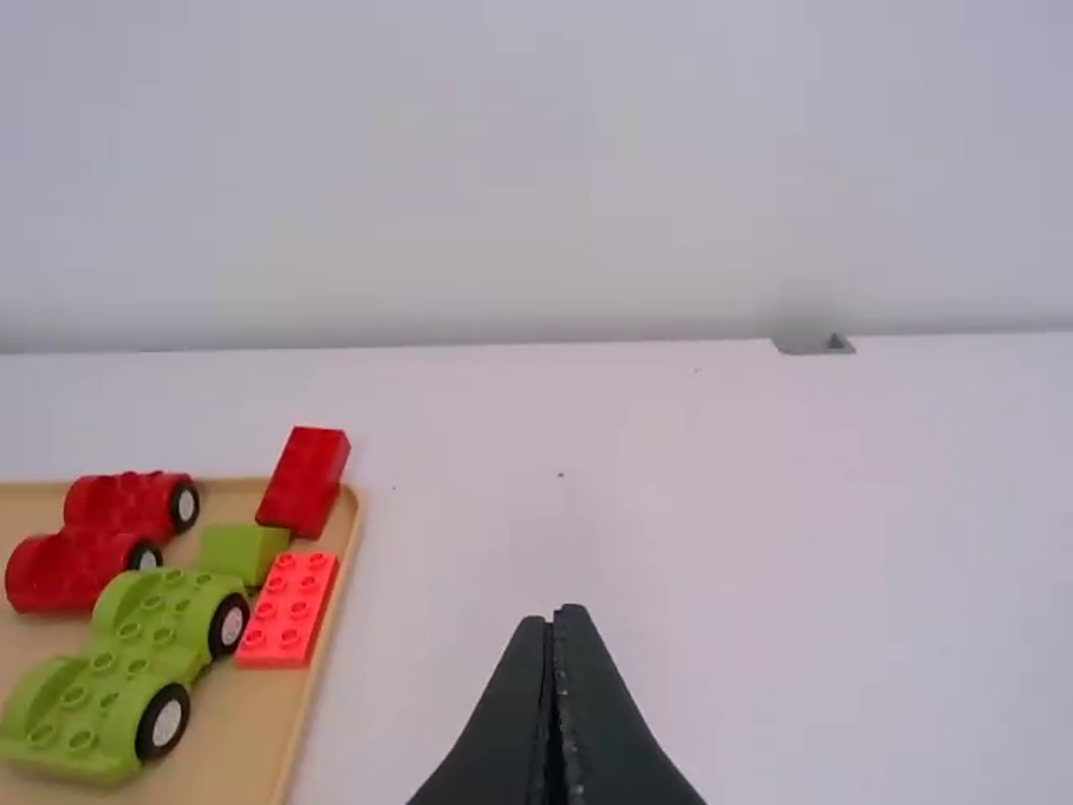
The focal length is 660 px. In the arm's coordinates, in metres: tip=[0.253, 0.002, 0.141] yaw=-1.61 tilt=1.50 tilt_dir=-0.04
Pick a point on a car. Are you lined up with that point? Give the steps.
Car: at (94, 713)
Spot straight below the gripper: below the picture
Error right in the picture ~ -0.177 m
Error up in the picture ~ 0.091 m
Picture right, in the arm's axes = (cos(yaw), sin(yaw)) = (cos(-1.61), sin(-1.61)) = (-0.039, -0.999)
Picture up, in the arm's axes = (-sin(yaw), cos(yaw)) = (0.999, -0.039)
Move = error right * picture right + error up * picture up = -0.177 * (-0.039, -0.999) + 0.091 * (0.999, -0.039) = (0.098, 0.173) m
Goal = tip + move = (0.253, 0.002) + (0.098, 0.173) = (0.351, 0.175) m
Distance to move = sqrt(0.098**2 + 0.173**2) = 0.199 m
Lined up (within 0.02 m)? 0.199 >= 0.02, so no
